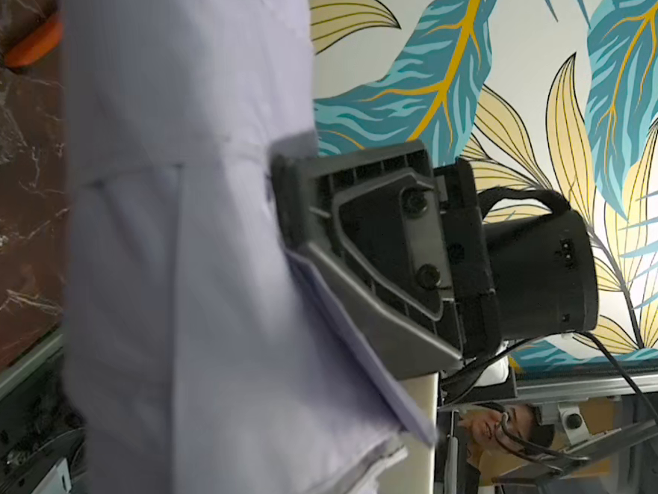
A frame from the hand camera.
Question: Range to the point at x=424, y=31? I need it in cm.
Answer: 65.4

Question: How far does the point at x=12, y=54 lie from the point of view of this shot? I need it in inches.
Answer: 17.8

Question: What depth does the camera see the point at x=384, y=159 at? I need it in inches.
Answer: 5.0

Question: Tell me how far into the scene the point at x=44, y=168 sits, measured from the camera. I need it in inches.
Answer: 19.3

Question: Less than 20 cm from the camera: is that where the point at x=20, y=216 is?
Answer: No

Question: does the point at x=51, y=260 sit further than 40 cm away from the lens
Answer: Yes

